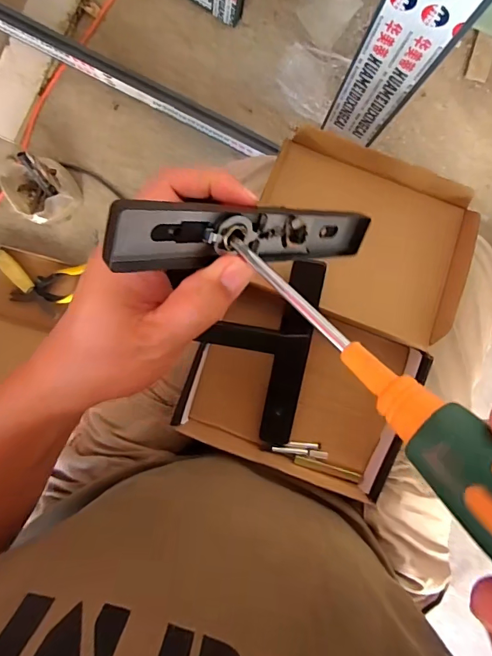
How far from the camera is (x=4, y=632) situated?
240mm

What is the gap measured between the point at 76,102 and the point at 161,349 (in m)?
0.88

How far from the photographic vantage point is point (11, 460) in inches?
11.30

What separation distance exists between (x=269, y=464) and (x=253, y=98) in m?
0.79

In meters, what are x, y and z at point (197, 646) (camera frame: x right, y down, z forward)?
(-0.026, 0.174, 0.262)

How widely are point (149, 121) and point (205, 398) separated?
716 millimetres

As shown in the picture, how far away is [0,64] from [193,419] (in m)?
0.91

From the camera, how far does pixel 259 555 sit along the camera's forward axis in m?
0.34

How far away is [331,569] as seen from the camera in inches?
13.55

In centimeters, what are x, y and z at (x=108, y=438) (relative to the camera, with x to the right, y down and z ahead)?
(-14.0, 10.9, 45.9)

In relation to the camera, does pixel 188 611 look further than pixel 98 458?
No

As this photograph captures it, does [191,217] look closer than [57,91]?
Yes

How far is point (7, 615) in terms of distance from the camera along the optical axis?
24.9 cm

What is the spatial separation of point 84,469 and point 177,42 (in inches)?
33.94

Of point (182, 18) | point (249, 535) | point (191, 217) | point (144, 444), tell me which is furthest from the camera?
point (182, 18)

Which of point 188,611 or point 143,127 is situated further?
point 143,127

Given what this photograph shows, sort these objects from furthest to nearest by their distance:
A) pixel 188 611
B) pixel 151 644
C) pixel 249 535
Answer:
pixel 249 535 > pixel 188 611 > pixel 151 644

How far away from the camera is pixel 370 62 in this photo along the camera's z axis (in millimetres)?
400

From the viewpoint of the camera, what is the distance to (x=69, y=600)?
26.2 centimetres

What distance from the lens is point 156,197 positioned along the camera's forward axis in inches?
8.17

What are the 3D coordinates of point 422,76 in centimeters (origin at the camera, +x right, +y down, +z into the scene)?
(17.8, -25.5, 38.8)

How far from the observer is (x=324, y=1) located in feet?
2.81

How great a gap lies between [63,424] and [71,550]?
9.1 centimetres
